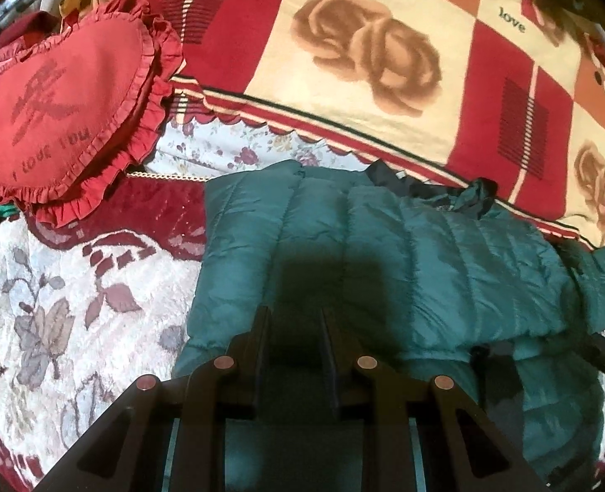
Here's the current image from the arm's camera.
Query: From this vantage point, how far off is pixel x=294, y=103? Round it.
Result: 28 centimeters.
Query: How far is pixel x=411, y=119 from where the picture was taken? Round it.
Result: That's 27 centimeters.
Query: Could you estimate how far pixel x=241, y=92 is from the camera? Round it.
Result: Somewhere near 27 centimeters.
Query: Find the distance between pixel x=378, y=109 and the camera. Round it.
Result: About 28 centimeters.
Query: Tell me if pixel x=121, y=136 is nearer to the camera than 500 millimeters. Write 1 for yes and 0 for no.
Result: 1
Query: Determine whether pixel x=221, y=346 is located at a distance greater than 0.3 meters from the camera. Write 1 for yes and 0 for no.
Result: 0
